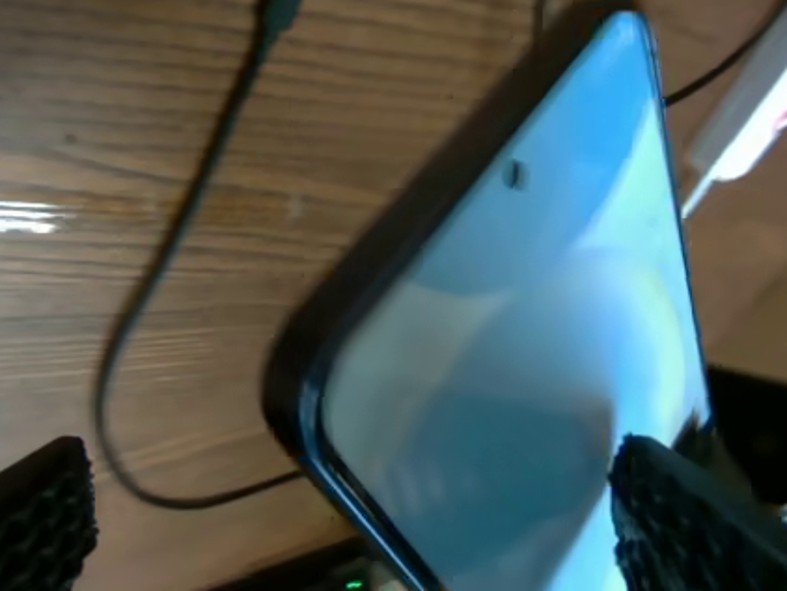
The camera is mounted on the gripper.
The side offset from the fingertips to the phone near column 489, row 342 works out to 2.0 cm right.
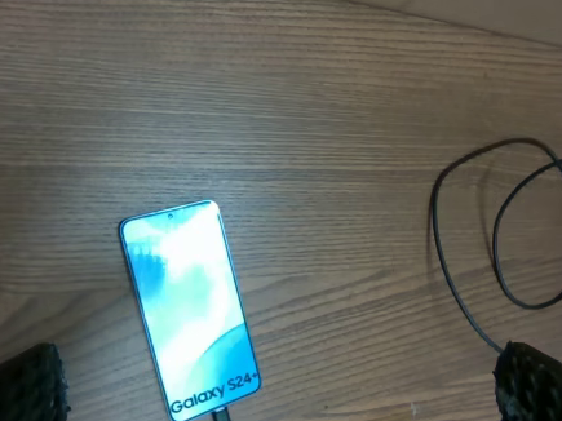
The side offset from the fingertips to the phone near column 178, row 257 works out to 6.6 cm left.
